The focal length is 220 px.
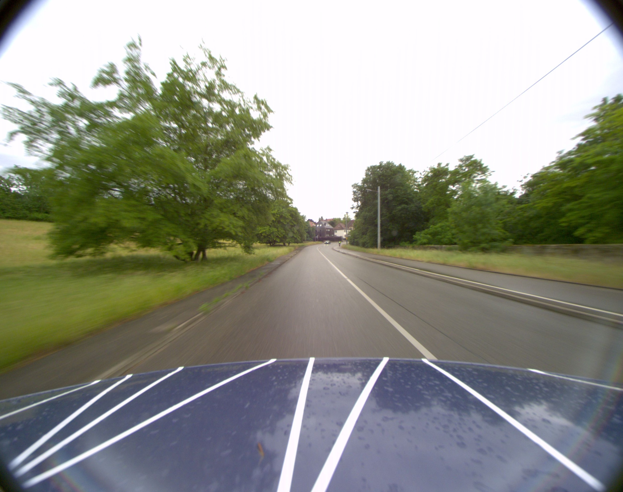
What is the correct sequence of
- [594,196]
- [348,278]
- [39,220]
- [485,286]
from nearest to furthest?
[485,286], [348,278], [594,196], [39,220]

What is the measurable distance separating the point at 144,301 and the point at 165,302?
56 centimetres

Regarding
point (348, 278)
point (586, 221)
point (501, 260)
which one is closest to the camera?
point (348, 278)

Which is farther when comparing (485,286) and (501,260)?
(501,260)

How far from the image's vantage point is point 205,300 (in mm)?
6491

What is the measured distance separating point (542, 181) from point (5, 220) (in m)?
93.4

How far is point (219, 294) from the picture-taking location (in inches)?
289

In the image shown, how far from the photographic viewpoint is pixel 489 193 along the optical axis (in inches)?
627

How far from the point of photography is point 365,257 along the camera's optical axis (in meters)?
23.5

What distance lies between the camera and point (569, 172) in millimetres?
16984

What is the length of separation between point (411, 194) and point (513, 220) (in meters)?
12.7

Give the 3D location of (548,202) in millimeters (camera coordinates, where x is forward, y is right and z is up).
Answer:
(19352, 20880, 4085)

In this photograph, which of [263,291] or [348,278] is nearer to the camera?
[263,291]

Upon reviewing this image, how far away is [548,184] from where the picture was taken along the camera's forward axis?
783 inches

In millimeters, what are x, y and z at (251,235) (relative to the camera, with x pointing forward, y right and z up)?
(19859, -5545, 1174)

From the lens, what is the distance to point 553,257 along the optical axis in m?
11.9

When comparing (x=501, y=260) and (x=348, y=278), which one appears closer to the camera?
(x=348, y=278)

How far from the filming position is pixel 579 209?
56.2 feet

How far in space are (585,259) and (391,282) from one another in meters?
9.86

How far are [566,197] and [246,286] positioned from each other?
2715 cm

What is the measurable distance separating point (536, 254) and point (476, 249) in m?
3.05

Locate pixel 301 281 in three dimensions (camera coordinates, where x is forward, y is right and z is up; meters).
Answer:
(10.08, -0.54, -1.52)

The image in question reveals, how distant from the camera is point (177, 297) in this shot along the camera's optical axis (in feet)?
20.6
